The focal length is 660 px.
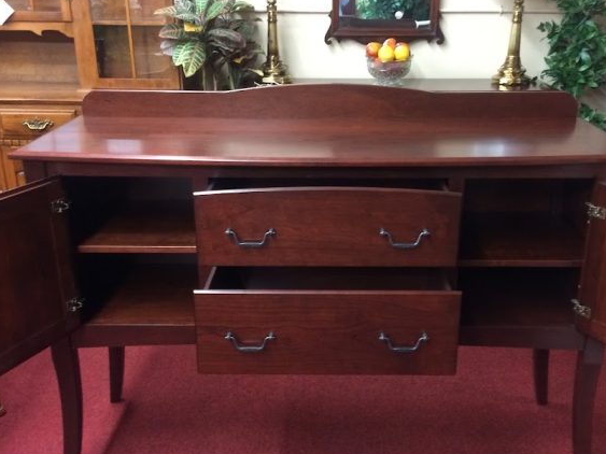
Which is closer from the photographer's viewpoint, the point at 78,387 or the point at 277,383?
the point at 78,387

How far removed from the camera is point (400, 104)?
158 cm

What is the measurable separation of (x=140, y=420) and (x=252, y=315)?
784mm

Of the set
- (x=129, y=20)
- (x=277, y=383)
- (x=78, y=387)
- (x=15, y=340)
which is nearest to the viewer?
(x=15, y=340)

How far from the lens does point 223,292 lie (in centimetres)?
123

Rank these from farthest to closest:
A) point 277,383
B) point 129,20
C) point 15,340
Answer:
1. point 129,20
2. point 277,383
3. point 15,340

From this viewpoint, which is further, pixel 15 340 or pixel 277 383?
pixel 277 383

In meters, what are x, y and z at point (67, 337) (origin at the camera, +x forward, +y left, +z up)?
(1.43, 0.50, -0.24)

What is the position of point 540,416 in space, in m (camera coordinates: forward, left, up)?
(1.80, -0.66, -0.53)

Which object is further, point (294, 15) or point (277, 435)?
point (294, 15)

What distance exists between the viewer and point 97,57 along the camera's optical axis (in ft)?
9.06

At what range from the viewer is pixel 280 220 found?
1223mm

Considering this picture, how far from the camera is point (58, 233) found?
4.37ft

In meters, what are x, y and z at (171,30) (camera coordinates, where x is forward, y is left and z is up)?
(2.62, 0.51, 0.77)

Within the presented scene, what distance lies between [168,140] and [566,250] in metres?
0.86

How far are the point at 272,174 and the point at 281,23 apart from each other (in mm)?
1903

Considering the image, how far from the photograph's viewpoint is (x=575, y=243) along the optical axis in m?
1.39

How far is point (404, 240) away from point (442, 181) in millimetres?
229

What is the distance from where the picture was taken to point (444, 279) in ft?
4.46

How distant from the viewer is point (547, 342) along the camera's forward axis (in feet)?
4.58

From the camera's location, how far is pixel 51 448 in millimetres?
1719

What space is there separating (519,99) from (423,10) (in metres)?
1.47

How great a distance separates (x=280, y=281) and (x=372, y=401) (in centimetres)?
57
